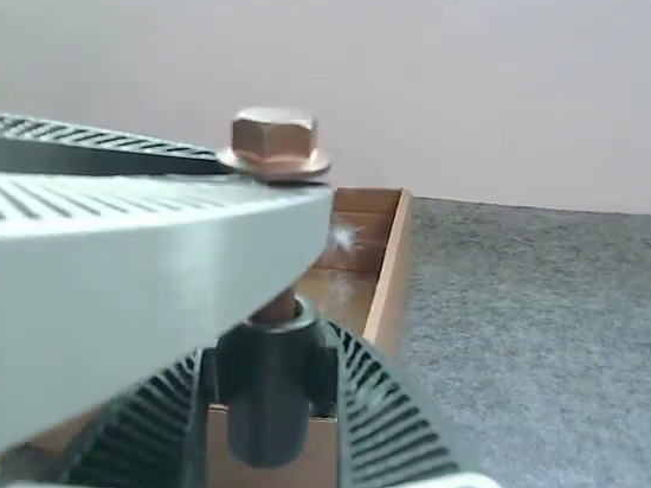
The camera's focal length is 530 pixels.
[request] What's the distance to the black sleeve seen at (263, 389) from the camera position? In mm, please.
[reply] 110mm
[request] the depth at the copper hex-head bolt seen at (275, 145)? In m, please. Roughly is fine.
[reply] 0.09m
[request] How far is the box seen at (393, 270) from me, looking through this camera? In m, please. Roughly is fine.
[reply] 0.27m
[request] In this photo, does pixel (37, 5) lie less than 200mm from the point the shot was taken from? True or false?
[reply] false
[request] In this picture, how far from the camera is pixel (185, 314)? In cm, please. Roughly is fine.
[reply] 7cm
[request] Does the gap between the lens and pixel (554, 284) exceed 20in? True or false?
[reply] false
